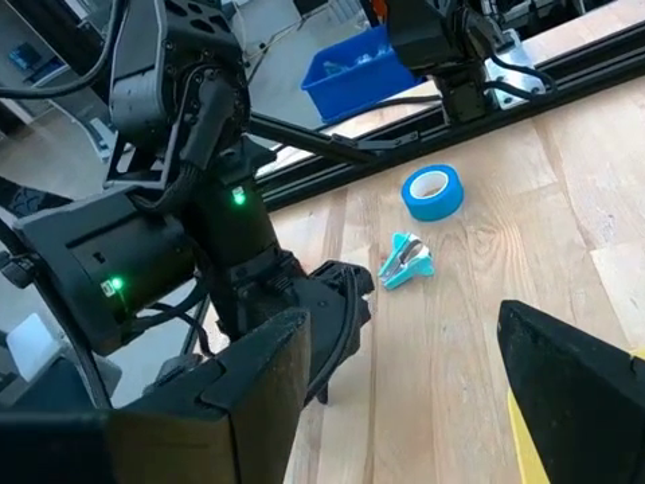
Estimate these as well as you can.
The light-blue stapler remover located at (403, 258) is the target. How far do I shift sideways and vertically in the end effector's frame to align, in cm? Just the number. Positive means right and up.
[2.9, -10.1]
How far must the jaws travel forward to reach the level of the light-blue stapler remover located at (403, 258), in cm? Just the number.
28.7
